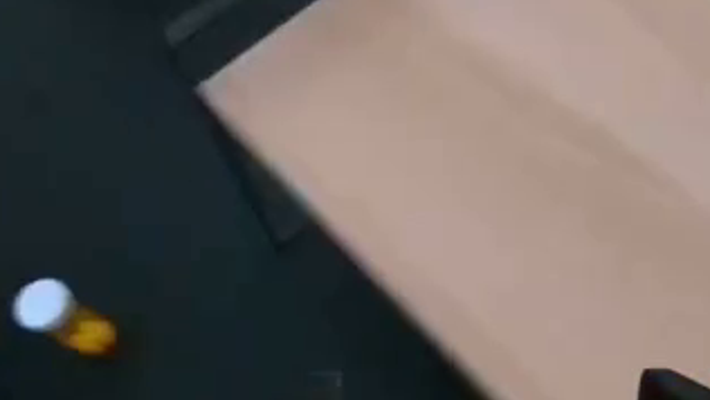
depth of pixel (443,1)
No need to be exact. Spell it out. thirty-two centimetres
Check whether the distance from the camera to pixel (603,43) is below 19 centimetres. (Y/N) N
distance from pixel (443,1) to pixel (401,216)? No need to be exact. Spell it out. eleven centimetres
So which is further, pixel (284,41) or pixel (641,250)? pixel (284,41)
Depth check: which is nearer the camera, pixel (401,216) or pixel (32,376)? pixel (401,216)
Does pixel (461,178) fall at a range of less than 20 centimetres from the camera? (Y/N) N
